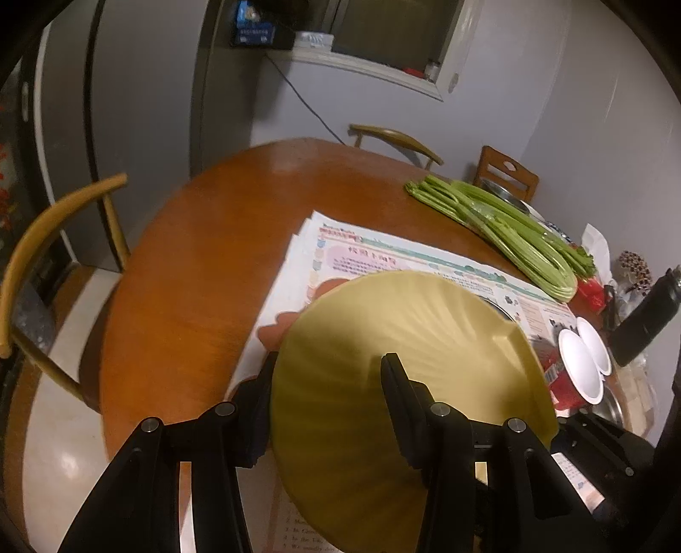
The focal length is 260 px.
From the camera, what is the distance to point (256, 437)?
2.71 inches

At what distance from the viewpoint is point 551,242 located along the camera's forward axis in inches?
16.60

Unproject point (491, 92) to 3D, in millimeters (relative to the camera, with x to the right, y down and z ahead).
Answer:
(827, -1055, 907)

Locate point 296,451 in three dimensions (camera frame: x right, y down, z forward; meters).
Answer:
(-0.014, 0.058, 0.081)

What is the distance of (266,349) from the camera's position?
0.196 meters

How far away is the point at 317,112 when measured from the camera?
108.8 centimetres

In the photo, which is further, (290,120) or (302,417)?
(290,120)

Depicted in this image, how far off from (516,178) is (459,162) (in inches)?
13.44

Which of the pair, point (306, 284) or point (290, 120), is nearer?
point (306, 284)

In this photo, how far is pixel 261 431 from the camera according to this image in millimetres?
74

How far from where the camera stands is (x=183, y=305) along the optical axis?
0.660 feet

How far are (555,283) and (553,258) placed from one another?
4.8 centimetres

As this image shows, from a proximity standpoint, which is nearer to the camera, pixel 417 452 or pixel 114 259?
pixel 417 452

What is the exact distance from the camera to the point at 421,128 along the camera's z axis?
3.702ft

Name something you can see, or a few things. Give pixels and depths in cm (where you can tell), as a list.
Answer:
- dark bottle [647,323]
- pink plate [277,328]
- yellow shell-shaped plate [409,366]
- curved-back chair [43,238]
- round wooden worktop [204,255]: 24.6 cm

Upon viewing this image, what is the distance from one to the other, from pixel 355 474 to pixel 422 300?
0.332 feet

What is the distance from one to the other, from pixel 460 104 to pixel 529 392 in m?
1.462

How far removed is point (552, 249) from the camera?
372 millimetres
